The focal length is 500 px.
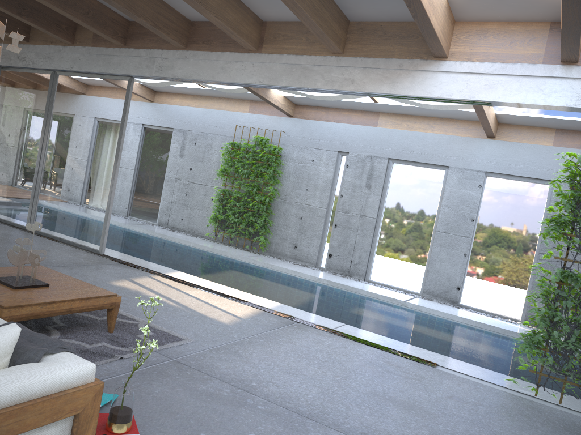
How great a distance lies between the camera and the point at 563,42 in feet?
14.0

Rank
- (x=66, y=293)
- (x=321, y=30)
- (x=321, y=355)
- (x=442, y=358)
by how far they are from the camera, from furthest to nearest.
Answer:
(x=442, y=358)
(x=321, y=30)
(x=321, y=355)
(x=66, y=293)

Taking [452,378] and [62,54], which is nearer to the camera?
[452,378]

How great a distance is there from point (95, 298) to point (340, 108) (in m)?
7.51

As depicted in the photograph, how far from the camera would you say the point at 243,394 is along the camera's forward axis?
3608 millimetres

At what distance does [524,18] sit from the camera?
4.77 metres

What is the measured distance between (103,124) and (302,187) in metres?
4.39

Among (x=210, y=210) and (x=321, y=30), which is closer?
(x=321, y=30)

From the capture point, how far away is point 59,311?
12.5 feet

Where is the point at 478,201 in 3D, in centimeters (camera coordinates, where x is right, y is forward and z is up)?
(337, 901, 28)

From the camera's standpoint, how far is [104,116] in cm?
780

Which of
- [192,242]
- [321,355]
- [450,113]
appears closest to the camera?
[321,355]

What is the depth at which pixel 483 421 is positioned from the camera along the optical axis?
156 inches

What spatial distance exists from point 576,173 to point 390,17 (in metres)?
2.45

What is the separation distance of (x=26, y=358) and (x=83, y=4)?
5791 millimetres

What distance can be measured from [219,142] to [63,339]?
27.4ft

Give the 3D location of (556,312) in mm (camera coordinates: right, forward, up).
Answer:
(2375, 4487, -853)

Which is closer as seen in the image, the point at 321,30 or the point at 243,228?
the point at 321,30

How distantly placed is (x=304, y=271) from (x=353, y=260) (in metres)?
1.06

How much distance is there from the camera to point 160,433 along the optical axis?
9.42 ft

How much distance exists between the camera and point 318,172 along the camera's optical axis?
416 inches

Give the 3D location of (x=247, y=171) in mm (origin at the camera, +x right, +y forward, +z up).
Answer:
(-952, 11031, 1001)

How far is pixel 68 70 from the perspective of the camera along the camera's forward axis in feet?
26.5
